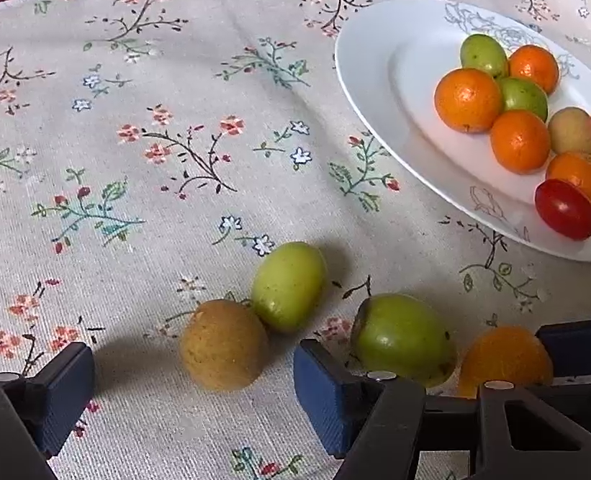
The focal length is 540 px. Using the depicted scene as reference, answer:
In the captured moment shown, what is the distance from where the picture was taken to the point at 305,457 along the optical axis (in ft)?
0.503

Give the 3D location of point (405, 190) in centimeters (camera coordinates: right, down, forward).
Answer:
(4.8, -2.1, 22.8)

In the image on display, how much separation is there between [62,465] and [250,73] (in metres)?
0.196

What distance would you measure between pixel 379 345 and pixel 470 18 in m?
0.254

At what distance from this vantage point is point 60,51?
0.817 feet

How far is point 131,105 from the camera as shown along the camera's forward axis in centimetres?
23.4

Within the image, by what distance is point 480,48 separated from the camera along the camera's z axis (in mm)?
269

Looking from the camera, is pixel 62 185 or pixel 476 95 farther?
pixel 476 95

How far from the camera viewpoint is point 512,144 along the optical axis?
228 mm

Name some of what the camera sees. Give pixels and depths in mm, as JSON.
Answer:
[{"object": "brown longan", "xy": [224, 345], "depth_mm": 146}]

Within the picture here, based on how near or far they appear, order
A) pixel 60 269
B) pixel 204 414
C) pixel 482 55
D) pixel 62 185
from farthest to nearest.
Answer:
pixel 482 55 > pixel 62 185 > pixel 60 269 > pixel 204 414

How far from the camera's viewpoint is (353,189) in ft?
0.736

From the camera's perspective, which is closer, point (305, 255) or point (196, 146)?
point (305, 255)

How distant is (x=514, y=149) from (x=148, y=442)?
7.56 inches

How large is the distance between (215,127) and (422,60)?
0.434ft

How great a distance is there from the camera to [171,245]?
193 mm

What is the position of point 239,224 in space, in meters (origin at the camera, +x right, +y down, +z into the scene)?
(-0.021, -0.006, 0.204)

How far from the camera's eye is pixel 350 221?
0.688 feet
